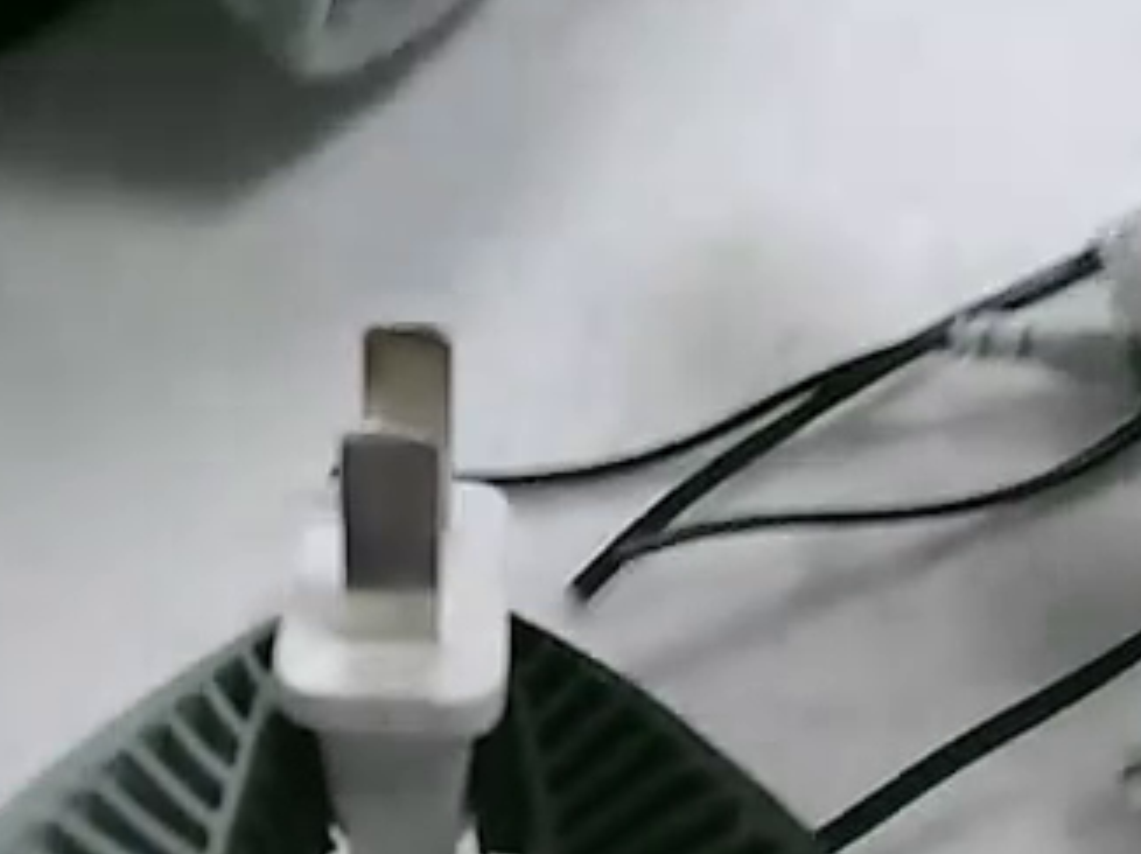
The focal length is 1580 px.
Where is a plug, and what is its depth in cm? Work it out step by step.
Location: (393, 645)
Edges: (276, 637), (504, 693)
Size in pixels = √((504 - 276)² + (693 - 637)²) = 235 px
Physical size ≈ 1.7 cm
Distance = focal length · physical size / size in pixels = 1580 · 1.7 / 235 = 11.4 cm
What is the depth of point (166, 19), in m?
0.381
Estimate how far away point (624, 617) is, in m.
0.279
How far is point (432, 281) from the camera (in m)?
0.322
